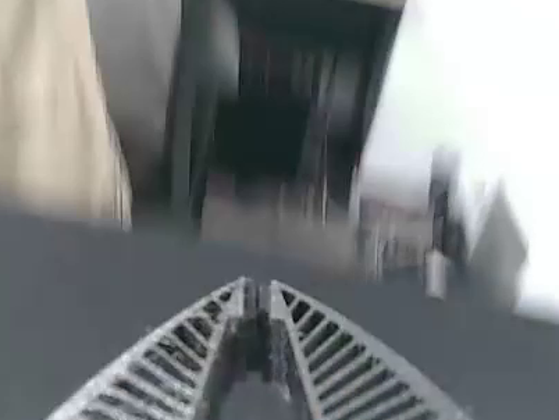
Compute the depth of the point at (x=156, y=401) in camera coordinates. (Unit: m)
roughly 0.092 m
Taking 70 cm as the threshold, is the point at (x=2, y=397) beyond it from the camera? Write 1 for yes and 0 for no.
0
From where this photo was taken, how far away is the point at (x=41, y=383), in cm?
roughly 37.0 cm
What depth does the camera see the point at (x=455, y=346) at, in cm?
roughly 43.6 cm
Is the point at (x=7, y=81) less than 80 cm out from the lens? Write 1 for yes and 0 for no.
1
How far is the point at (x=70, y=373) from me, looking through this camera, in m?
roughly 0.378 m
